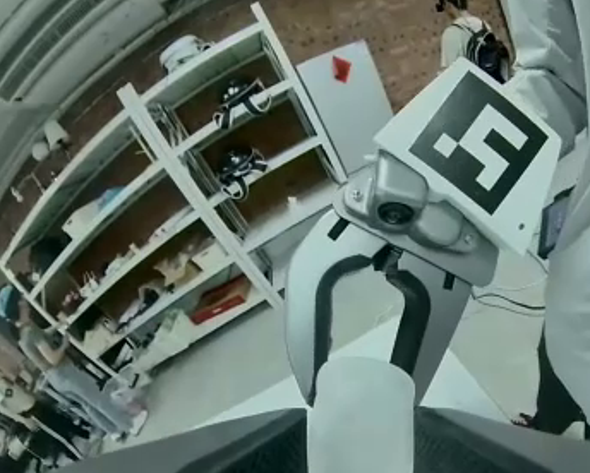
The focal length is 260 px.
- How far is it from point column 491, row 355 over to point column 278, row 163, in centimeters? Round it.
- Around 189 cm
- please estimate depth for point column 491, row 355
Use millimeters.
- Around 1020 mm
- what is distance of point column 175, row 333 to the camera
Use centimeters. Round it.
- Around 227 cm
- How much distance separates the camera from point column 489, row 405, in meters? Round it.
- Around 0.27 m
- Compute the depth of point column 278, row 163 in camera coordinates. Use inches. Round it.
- Around 78 in
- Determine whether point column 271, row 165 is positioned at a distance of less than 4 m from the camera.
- Yes
